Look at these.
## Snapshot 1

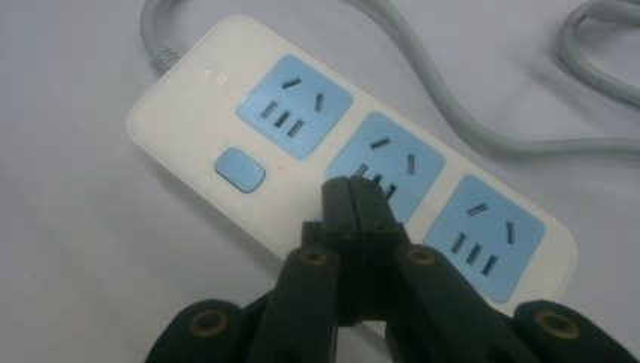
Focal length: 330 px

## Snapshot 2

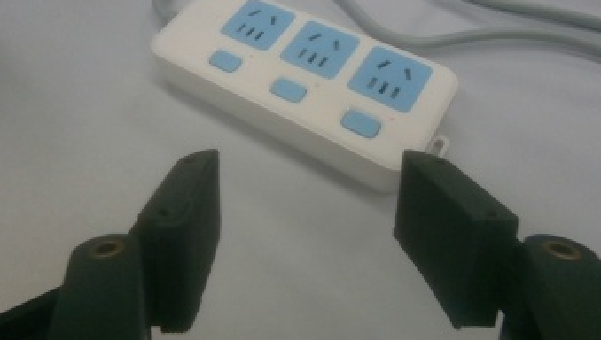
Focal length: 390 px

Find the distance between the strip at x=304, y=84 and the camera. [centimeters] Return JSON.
{"value_cm": 20.3}

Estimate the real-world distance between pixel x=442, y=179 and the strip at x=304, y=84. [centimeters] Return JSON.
{"value_cm": 13.0}

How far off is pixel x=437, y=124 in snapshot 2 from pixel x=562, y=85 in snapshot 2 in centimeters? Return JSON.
{"value_cm": 10.4}

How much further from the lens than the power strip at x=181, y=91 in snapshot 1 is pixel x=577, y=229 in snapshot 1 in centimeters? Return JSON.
{"value_cm": 2.0}

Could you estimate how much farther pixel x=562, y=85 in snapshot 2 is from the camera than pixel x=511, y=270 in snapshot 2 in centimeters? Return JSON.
{"value_cm": 16.3}

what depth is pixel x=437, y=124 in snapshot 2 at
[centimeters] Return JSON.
{"value_cm": 19.1}

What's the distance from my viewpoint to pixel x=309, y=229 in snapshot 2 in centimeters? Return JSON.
{"value_cm": 19.9}

